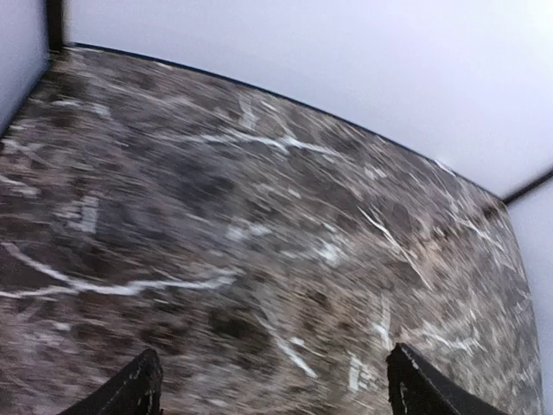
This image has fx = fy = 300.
Seen from the camera, which is farther off, the point at <400, 76> or the point at <69, 393>? -> point at <400, 76>
Am I right that the point at <82, 188> is closer to the camera than the point at <506, 181>, or not? Yes or no? -> Yes.
What's the as-the-crow-flies distance from the point at <69, 393> to the point at <349, 368> (millimetres)? Leave out the unit. -> 276
Let me know the depth of the point at <349, 368>. Answer in millimetres. Leave out the unit. -> 284
what is distance of the point at <336, 173> to the camera
Answer in millimetres. Leave out the unit. -> 413
